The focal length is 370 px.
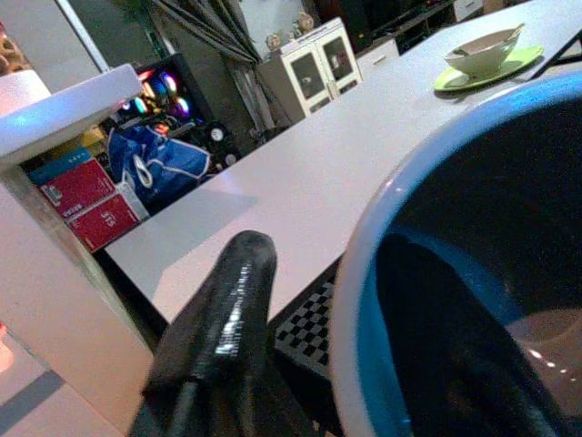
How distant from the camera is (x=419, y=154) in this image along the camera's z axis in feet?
0.224

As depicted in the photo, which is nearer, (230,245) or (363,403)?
(363,403)

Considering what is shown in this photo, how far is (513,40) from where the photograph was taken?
0.762 metres

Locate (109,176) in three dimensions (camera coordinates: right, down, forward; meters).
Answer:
(-0.494, -0.110, 0.993)

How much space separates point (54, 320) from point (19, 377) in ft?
0.202

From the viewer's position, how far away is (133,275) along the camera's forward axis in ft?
2.170

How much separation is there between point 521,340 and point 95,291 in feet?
1.474

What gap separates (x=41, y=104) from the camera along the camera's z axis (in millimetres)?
416

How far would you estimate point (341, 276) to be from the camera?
0.070 m

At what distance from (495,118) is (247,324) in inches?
2.27

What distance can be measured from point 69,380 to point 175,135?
3.354ft

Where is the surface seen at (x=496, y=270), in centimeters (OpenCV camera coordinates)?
(6.7, 1.8, 12.2)

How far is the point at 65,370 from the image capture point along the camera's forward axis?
0.420 meters

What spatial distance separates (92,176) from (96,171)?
15 millimetres

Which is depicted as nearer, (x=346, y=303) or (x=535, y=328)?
(x=346, y=303)

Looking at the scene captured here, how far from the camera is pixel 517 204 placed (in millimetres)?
113

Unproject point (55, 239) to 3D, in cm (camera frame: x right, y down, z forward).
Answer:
(-29.2, 2.8, 45.4)

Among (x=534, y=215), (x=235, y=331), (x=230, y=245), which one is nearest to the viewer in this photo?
(x=235, y=331)

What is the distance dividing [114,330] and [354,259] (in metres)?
0.466

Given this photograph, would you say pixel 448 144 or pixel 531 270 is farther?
pixel 531 270

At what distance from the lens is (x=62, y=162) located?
88.3 centimetres

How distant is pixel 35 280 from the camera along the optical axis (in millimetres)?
401

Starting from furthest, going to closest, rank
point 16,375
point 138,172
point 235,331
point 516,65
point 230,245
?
point 138,172, point 516,65, point 16,375, point 230,245, point 235,331
